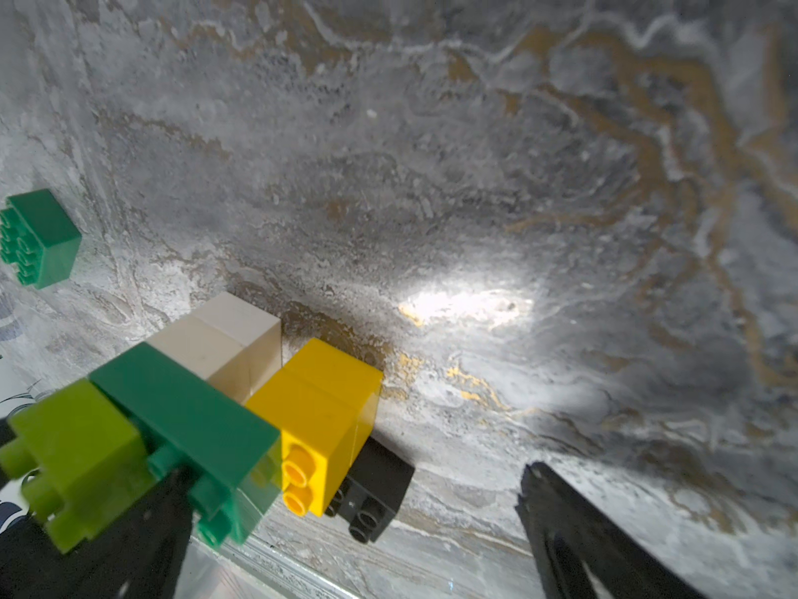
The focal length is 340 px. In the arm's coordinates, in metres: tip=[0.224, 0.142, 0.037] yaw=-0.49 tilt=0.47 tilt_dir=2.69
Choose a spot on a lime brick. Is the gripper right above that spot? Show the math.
Lime brick: pixel (76, 456)
Spot straight below the gripper: (410, 398)
Gap right in the picture ~ -0.069 m
Gap up in the picture ~ 0.011 m (as if seen from straight overhead; perspective puts the point's pixel below the landing spot)
Picture right, in the arm's axes = (cos(yaw), sin(yaw)) = (cos(-0.49), sin(-0.49)) = (0.882, -0.471)
Picture up, in the arm's axes = (-sin(yaw), cos(yaw)) = (0.471, 0.882)
Move = gap right * picture right + gap up * picture up = -0.069 * (0.882, -0.471) + 0.011 * (0.471, 0.882) = (-0.056, 0.042) m
New position = tip + move = (0.224, 0.142) + (-0.056, 0.042) = (0.168, 0.184) m
Distance to move = sqrt((-0.056)**2 + 0.042**2) = 0.070 m
Lined up (within 0.02 m)? 0.070 >= 0.02, so no
